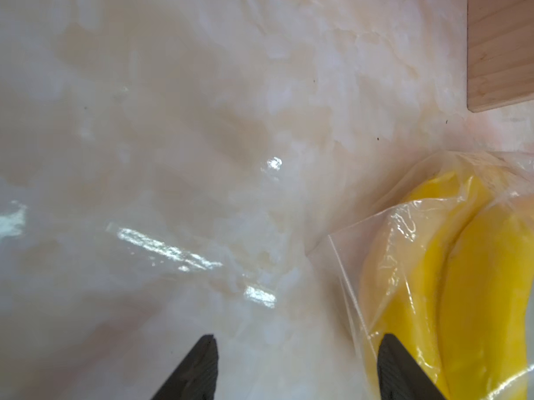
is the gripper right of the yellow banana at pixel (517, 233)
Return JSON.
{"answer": false}
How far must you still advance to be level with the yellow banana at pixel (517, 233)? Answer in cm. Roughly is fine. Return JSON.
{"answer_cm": 6}
